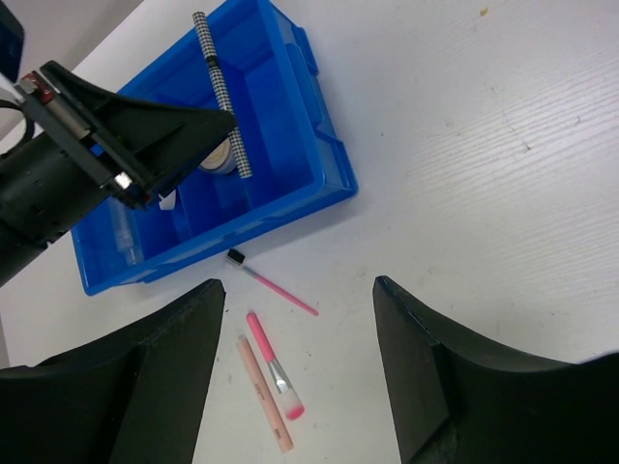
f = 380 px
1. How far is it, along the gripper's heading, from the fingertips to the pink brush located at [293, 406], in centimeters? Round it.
4 cm
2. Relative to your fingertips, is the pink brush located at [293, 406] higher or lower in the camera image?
Lower
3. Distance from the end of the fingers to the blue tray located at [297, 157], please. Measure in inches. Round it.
11 in
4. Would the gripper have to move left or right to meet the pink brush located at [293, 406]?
Left
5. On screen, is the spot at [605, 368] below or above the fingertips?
Below
